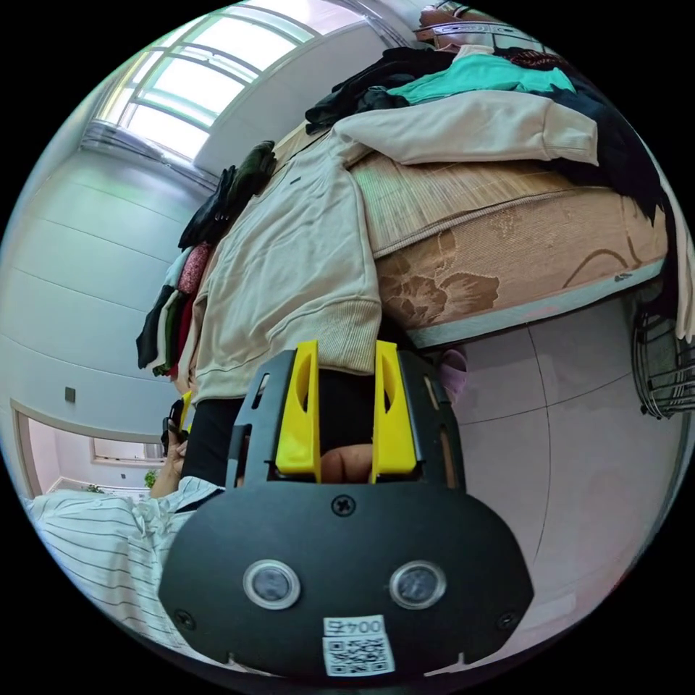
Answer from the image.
beige long sleeve visible?
yep
So how far away from us is the bed near (507, 224) in this picture? (in millimeters)
around 176mm
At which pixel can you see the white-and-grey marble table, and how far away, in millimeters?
not found
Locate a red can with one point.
no red can visible
